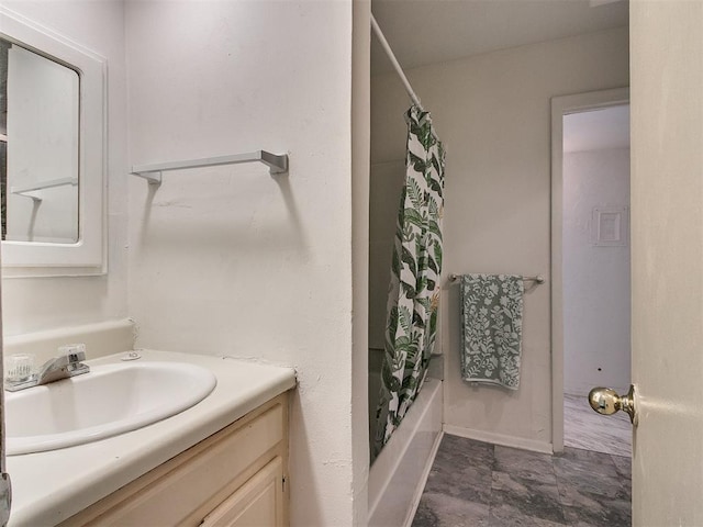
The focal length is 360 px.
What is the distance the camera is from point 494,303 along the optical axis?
2.12m

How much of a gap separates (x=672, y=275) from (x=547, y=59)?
7.12 feet

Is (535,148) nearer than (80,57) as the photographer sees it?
No

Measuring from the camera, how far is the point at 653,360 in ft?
1.64

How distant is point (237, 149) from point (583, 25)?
2.01 meters

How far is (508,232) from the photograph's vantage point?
216 cm

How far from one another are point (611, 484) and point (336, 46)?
7.37 ft

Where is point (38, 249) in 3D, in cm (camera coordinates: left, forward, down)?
(83, 96, -4)

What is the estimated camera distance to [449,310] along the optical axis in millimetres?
2299

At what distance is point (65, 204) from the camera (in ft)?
3.40

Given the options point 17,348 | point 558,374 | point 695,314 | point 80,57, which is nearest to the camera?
point 695,314

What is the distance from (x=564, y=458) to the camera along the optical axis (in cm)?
200

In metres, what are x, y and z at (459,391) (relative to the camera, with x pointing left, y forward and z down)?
(-0.67, 2.26, 0.80)

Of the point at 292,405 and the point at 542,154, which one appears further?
the point at 542,154

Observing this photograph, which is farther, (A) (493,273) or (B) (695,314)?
(A) (493,273)

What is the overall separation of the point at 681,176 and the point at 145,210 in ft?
4.33

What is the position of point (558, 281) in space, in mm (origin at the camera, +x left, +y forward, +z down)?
(-1172, 2049, 103)

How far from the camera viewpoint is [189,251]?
3.74 feet

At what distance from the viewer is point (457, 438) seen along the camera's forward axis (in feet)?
7.25

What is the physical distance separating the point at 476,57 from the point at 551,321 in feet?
5.37

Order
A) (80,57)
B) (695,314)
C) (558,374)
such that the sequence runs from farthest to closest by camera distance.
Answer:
(558,374) → (80,57) → (695,314)

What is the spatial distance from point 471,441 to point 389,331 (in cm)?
121

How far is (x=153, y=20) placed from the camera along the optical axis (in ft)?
3.92
